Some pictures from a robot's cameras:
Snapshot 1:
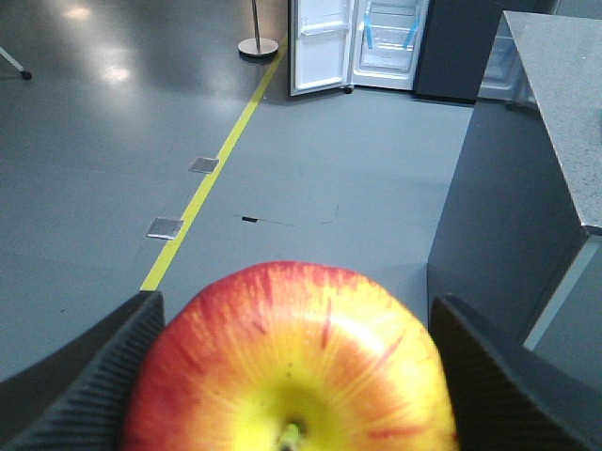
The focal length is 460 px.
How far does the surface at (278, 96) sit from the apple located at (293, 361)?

I'd say 106.0 inches.

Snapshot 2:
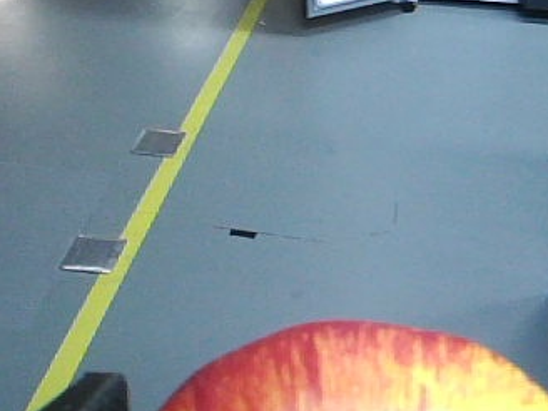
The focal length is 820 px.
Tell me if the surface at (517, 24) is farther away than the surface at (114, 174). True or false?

true

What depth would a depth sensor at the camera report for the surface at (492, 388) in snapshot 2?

Approximately 3.7 inches.

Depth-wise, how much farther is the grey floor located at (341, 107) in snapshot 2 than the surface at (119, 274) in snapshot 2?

Looks like 18.1 inches.

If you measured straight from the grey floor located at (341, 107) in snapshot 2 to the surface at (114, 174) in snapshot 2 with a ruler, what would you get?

My estimate is 25.7 inches.

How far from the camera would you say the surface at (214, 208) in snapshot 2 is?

80.9 inches from the camera.

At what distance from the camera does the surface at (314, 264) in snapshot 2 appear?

Looks like 73.7 inches.

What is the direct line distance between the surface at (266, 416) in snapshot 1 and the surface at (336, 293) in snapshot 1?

Roughly 1.1 inches.

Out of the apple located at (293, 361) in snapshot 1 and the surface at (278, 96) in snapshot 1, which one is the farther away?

The surface at (278, 96) in snapshot 1.

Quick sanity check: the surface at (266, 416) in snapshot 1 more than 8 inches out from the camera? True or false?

false

